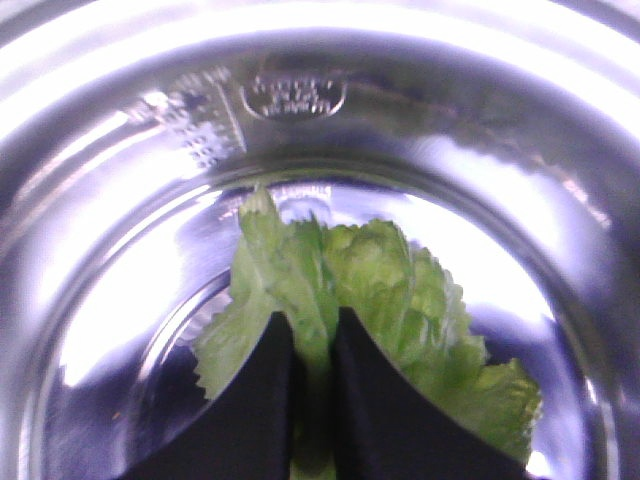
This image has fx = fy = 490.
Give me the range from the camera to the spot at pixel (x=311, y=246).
116 millimetres.
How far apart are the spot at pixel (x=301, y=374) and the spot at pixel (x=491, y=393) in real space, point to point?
74 millimetres.
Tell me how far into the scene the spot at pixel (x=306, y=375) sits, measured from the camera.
100 millimetres.
